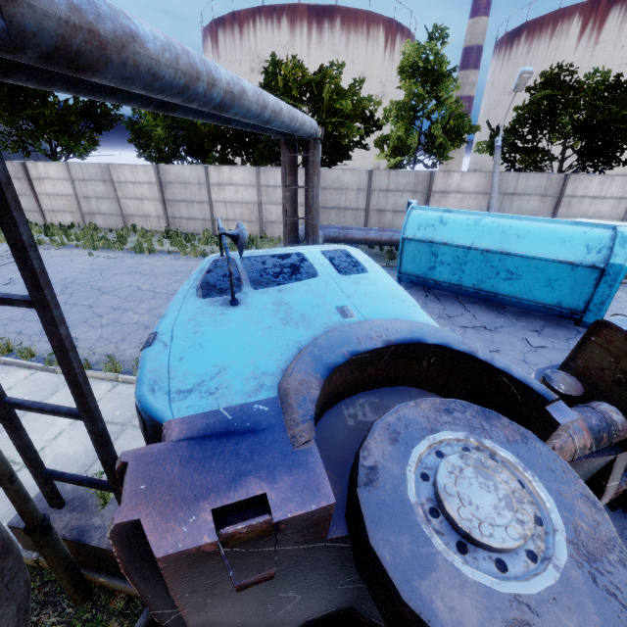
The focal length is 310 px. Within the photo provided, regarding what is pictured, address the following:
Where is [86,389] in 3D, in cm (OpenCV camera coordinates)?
(-189, 63, 261)

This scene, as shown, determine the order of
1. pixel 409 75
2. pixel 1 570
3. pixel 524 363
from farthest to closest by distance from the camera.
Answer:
pixel 409 75, pixel 524 363, pixel 1 570

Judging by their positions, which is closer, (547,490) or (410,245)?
(547,490)

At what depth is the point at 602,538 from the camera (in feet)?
4.80

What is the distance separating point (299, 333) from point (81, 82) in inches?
135

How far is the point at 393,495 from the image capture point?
1.55 m

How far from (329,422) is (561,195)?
1760 cm

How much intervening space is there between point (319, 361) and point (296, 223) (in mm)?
11039

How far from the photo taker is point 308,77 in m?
15.6

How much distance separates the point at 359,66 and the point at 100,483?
85205mm

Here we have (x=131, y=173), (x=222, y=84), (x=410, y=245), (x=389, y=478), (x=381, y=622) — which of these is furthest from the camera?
(x=131, y=173)

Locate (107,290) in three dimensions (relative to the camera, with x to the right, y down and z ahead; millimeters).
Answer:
(-7154, -799, 10875)

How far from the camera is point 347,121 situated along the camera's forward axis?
16406 millimetres

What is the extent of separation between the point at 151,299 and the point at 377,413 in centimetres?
986

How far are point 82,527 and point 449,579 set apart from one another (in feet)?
13.0

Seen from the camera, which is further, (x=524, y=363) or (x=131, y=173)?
(x=131, y=173)

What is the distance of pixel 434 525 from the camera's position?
1.49 meters

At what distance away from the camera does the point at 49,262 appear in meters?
13.6

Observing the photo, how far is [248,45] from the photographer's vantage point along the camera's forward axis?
6625 centimetres

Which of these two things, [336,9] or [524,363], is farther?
[336,9]

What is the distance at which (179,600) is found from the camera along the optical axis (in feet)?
5.19

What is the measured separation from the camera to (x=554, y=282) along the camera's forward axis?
27.4 ft

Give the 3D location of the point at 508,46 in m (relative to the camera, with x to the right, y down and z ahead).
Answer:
(45.43, -62.06, 72.88)
